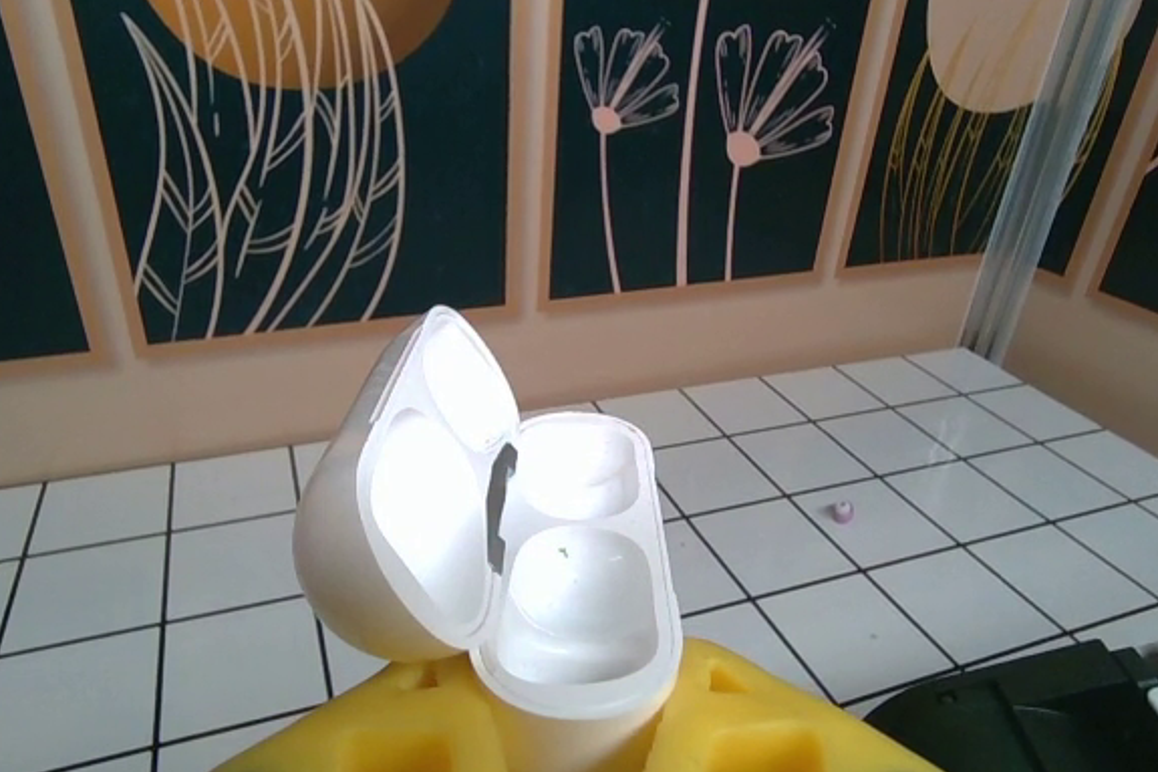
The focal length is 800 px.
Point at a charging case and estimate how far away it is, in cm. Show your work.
Location: (462, 527)
Endpoints: (360, 393), (655, 716)
Span in pixels = √((655 - 360)² + (716 - 393)²) = 437 px
Real span ≈ 4.5 cm
Depth = focal length · real span / span in pixels = 800 · 4.5 / 437 = 8.2 cm
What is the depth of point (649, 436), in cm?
76.8
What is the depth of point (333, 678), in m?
0.503
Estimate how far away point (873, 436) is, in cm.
78.6
